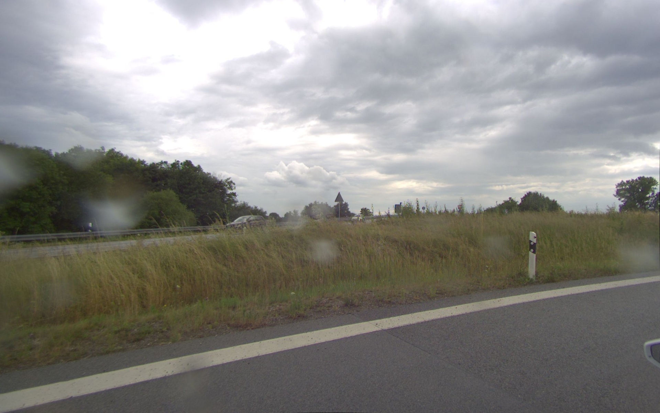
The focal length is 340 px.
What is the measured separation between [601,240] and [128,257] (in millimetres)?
18411

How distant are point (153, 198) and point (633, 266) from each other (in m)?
46.9

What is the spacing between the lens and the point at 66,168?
33.6 meters

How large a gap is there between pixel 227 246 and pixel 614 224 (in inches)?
823

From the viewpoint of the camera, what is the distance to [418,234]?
41.4 feet

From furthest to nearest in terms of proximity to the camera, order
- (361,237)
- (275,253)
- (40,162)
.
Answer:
(40,162)
(361,237)
(275,253)

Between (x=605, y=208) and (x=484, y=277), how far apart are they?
19955 millimetres

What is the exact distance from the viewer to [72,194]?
109 feet

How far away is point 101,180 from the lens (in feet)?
116

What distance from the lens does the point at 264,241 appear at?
10360mm

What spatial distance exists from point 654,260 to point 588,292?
6686mm

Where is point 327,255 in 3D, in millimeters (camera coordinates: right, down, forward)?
(-148, 1296, 9812)

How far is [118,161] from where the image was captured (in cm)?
6826

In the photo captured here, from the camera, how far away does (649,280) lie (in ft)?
24.1

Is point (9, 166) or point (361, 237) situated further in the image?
point (9, 166)

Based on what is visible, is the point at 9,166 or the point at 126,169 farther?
the point at 126,169

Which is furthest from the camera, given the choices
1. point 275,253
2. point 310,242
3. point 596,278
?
point 310,242

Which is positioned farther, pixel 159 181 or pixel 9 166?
pixel 159 181

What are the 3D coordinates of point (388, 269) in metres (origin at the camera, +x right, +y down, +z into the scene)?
(1.63, 1.72, 9.89)

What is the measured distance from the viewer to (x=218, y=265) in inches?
323

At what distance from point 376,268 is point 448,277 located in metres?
2.15

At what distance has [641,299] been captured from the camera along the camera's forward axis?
564 cm

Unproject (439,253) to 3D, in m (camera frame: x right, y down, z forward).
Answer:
(3.86, 1.52, 12.22)
